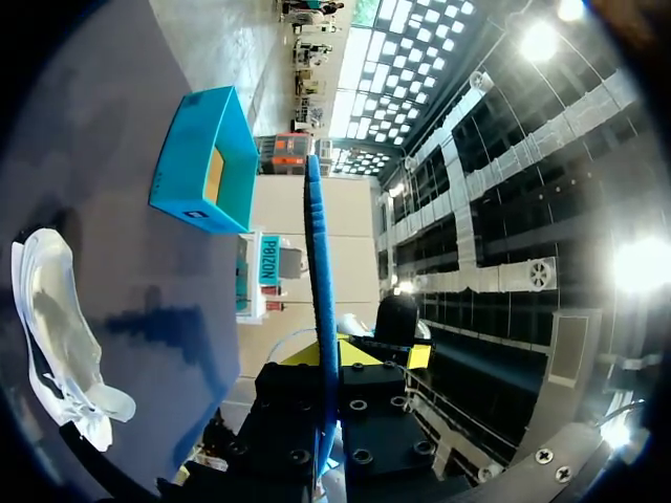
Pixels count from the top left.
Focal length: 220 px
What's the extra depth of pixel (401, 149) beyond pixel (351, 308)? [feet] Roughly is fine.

22

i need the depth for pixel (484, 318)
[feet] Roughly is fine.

16

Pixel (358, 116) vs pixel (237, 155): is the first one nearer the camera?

No

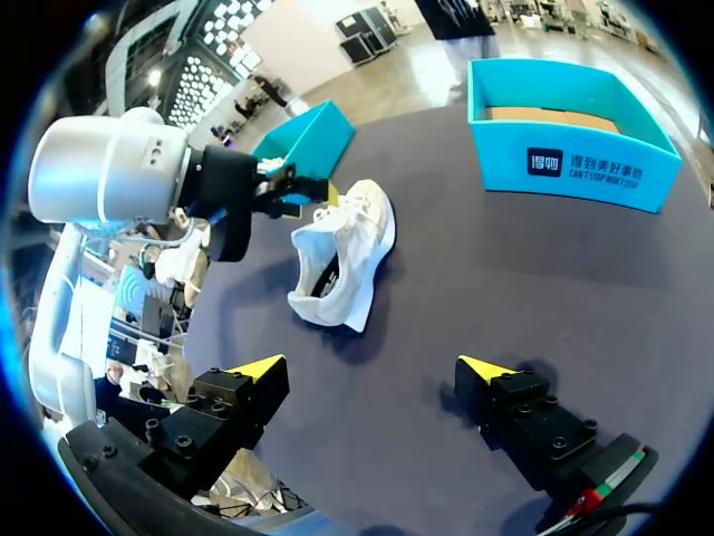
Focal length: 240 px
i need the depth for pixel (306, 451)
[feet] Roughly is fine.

1

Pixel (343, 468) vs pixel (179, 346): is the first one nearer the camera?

Yes

